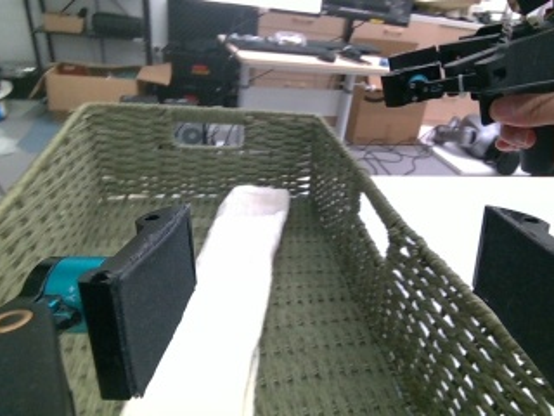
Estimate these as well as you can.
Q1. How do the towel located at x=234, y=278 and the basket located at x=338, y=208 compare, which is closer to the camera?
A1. the towel

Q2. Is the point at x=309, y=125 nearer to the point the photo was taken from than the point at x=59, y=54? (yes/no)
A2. yes

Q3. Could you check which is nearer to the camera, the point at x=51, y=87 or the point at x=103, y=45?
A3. the point at x=51, y=87

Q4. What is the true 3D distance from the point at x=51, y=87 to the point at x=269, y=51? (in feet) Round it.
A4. ~5 feet

